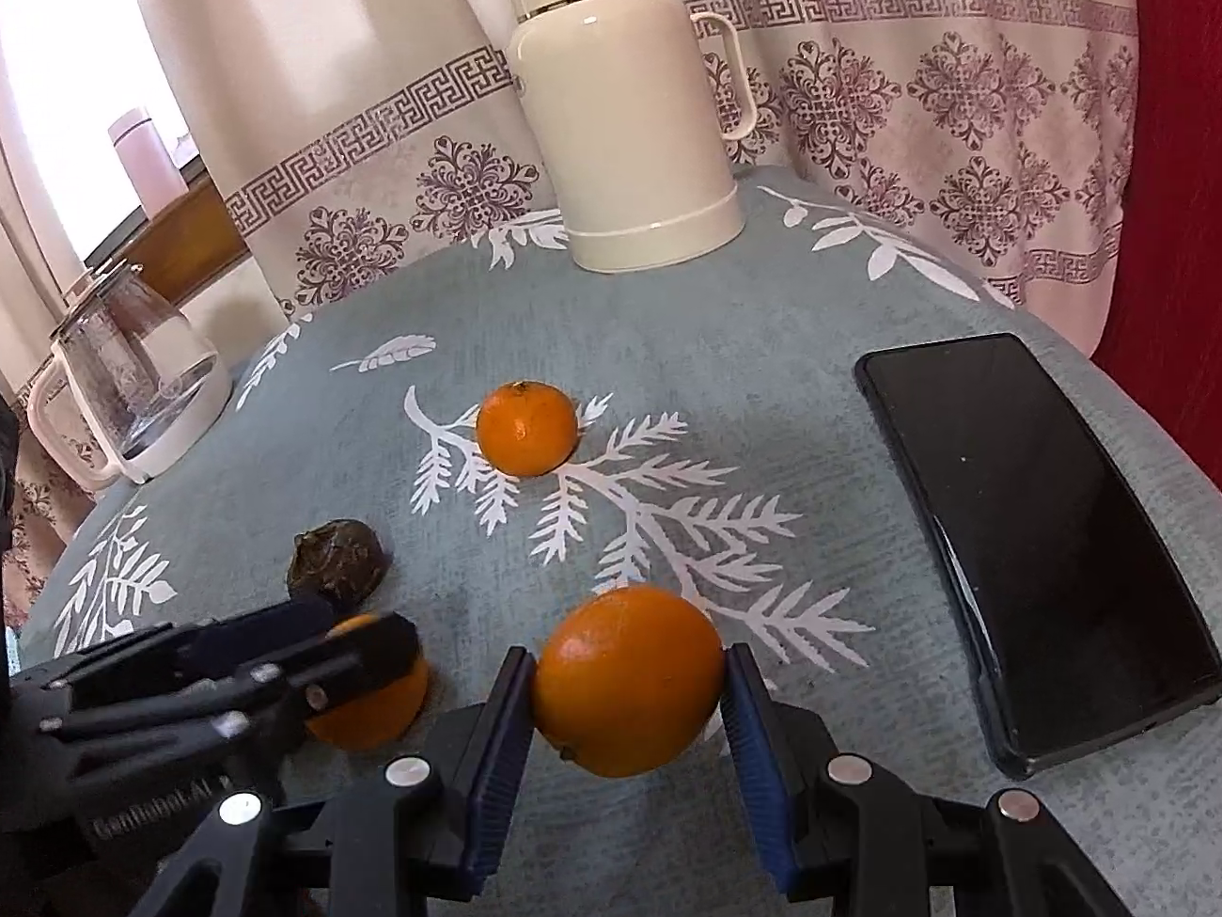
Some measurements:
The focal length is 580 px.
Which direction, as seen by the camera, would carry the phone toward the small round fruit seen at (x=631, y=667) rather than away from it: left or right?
left

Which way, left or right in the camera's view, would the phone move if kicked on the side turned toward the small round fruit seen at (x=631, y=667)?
right

